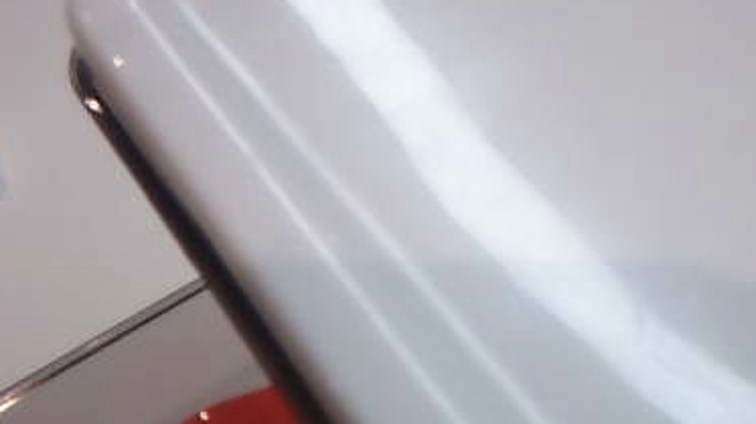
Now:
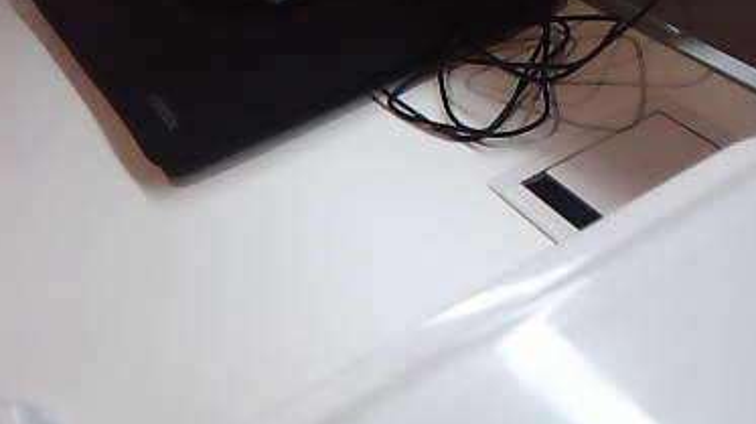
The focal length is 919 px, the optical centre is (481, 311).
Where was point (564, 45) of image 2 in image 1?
out of view
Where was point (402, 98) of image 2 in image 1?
out of view
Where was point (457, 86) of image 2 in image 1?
out of view
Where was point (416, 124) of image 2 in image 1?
out of view
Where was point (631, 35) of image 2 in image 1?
out of view
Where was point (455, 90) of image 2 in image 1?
out of view
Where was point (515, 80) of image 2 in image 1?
out of view
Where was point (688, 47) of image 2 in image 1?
out of view
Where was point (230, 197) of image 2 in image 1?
out of view
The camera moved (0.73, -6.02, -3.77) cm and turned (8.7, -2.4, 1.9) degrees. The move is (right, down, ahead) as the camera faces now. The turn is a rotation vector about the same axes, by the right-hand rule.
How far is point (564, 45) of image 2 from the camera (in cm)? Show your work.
In image 1: out of view, so can't triangulate
Depth ≈ 56.7 cm
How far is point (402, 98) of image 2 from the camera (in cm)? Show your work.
In image 1: out of view, so can't triangulate
Depth ≈ 55.3 cm
